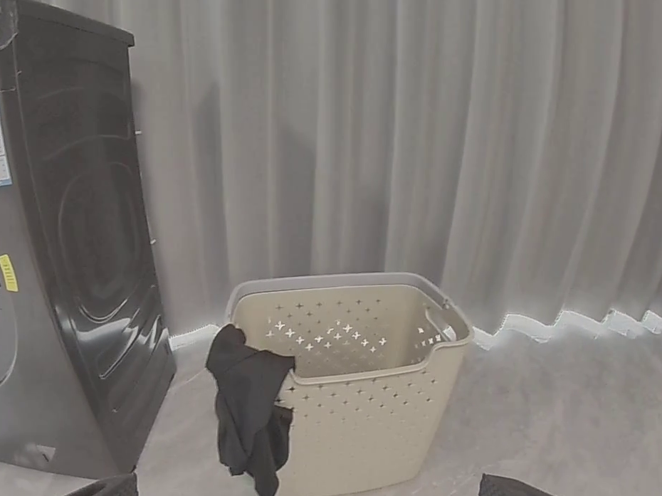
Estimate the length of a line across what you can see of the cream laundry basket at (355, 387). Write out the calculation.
Actual span ~ 42.3 cm
Edge pixels: (343, 274), (366, 489)
Apparent span = sqrt((366 - 343)**2 + (489 - 274)**2) = 216 px
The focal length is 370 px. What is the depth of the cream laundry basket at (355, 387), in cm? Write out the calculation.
Depth = focal length * actual span / apparent span = 370 * 42.3 / 216 = 72.5 cm
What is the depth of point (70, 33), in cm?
42.5
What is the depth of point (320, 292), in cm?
72.0
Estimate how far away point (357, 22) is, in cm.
73.9
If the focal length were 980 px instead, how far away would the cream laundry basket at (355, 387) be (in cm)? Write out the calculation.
Depth = focal length * actual span / apparent span = 980 * 42.3 / 216 = 191.9 cm
